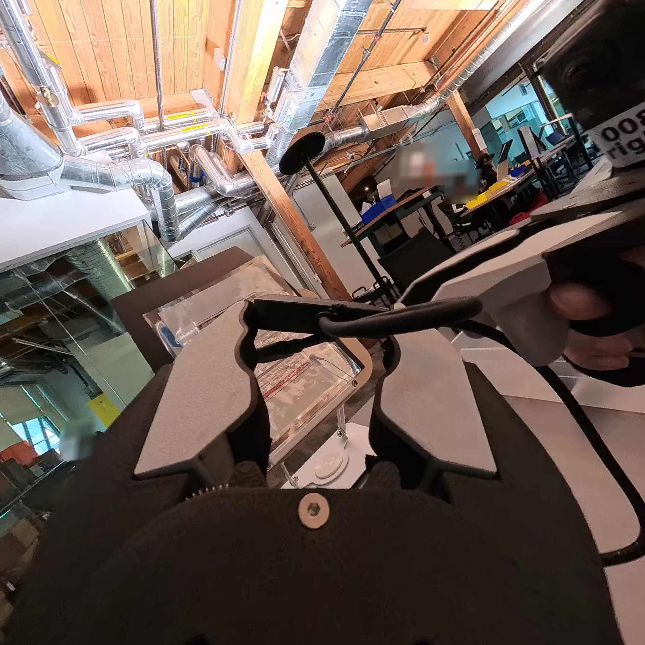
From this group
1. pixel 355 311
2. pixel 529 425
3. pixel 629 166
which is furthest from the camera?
pixel 529 425

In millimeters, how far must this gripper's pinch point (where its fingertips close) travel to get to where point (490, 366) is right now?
401

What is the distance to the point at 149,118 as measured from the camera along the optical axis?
267.2 centimetres

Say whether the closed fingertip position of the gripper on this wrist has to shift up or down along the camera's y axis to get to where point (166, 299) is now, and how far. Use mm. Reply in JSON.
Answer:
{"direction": "up", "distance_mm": 35}

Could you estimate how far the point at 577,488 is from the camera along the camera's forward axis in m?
0.281

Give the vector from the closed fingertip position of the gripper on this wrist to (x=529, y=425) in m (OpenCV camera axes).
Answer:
(0.289, 0.152, 0.233)

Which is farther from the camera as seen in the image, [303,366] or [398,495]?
[303,366]

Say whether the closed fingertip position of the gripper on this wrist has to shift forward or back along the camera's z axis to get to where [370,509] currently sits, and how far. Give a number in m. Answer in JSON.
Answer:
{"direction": "back", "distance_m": 0.094}

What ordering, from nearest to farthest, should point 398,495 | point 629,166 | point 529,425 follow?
point 398,495
point 629,166
point 529,425

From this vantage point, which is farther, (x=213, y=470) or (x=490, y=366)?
(x=490, y=366)

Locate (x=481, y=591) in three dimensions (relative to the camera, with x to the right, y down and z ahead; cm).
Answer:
(2.4, 4.1, 4.1)

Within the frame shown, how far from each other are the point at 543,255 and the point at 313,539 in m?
0.134

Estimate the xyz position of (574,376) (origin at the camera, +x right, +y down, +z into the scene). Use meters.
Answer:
(0.329, 0.071, 0.352)

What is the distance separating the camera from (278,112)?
8.646 ft

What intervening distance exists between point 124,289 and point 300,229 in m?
3.720

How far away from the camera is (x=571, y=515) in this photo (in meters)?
0.053

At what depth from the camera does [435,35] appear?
458.0 centimetres

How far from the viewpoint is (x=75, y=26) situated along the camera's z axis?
1.905 m

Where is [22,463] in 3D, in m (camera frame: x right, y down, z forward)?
(-3.838, 1.804, 3.456)

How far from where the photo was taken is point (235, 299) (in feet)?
1.650

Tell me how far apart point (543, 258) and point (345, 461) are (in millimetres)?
501

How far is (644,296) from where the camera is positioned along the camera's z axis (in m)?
0.114

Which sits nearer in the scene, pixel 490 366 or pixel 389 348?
pixel 389 348

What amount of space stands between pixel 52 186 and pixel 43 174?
0.501 feet

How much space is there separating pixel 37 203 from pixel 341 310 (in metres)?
3.171

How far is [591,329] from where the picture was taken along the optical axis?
0.418ft

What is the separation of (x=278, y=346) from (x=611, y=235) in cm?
14.7
